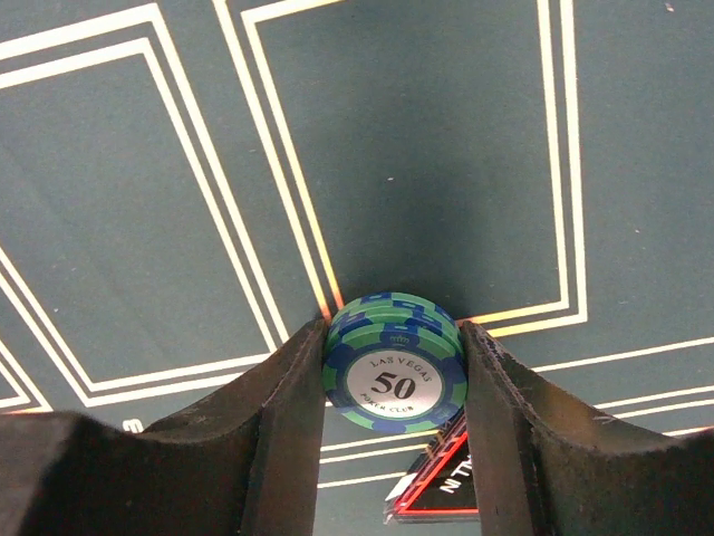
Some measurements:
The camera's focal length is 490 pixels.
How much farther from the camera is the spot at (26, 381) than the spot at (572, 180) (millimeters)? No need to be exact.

49

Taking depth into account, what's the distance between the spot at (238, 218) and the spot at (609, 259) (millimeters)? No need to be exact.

105

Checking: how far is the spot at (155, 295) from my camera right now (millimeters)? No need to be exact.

151

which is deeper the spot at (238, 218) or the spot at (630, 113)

spot at (238, 218)

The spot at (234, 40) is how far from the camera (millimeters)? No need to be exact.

116

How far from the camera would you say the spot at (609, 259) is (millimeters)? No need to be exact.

132

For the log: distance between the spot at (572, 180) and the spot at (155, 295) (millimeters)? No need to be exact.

124

